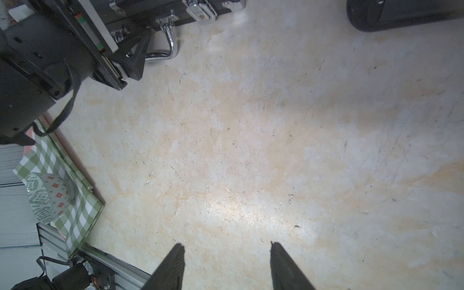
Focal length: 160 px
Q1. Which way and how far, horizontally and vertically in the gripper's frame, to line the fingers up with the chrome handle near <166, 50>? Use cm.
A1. The sideways and vertical offset from the gripper's axis to the chrome handle near <166, 50> is 9.7 cm to the left and 10.3 cm up.

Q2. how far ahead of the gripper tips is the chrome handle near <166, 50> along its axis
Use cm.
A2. 21.4 cm along the approach axis.

